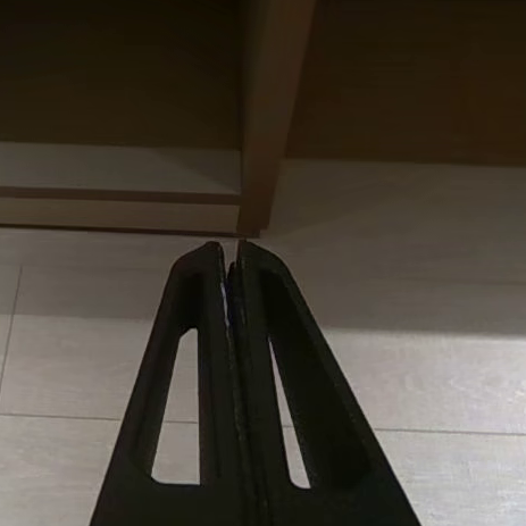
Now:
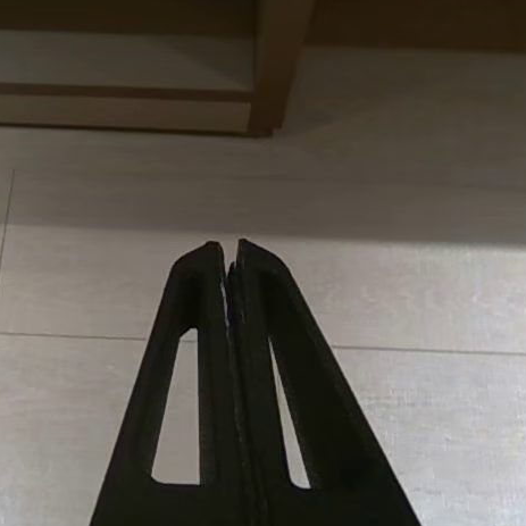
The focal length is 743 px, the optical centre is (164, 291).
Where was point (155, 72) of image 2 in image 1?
[152, 178]
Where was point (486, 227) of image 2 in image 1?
[459, 317]
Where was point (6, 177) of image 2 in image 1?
[14, 273]
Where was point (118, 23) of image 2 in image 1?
[119, 137]
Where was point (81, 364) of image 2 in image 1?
[81, 443]
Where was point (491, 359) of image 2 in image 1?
[470, 438]
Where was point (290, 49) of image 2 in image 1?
[272, 156]
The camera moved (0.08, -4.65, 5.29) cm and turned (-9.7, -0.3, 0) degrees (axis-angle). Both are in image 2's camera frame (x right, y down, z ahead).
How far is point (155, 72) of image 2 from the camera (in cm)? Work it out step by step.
Same point in image 1: (152, 178)
Lens distortion: small
With the camera's turn undone = (152, 178) rotated by (9.7, 0.3, 0) degrees = (155, 45)
Parallax in y = 45 − 72 = -27 px
Pixels from centre = 45 − 291 = -246 px
Depth = (focal length × move down − pixels from centre × move ahead) ÷ parallax = (743 × (-4.65) − (-246) × 5.29) ÷ (-27) = (-3454.95 − (-1301.34)) ÷ (-27) = -2153.61 ÷ (-27) = 79.8 cm
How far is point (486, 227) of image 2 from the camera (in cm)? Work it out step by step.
Same point in image 1: (459, 317)
Lens distortion: small
With the camera's turn undone = (459, 317) rotated by (9.7, 0.3, 0) degrees = (466, 191)
Parallax in y = 191 − 227 = -36 px
Pixels from centre = 191 − 291 = -100 px
Depth = (focal length × move down − pixels from centre × move ahead) ÷ parallax = (743 × (-4.65) − (-100) × 5.29) ÷ (-36) = (-3454.95 − (-529)) ÷ (-36) = -2925.95 ÷ (-36) = 81.3 cm
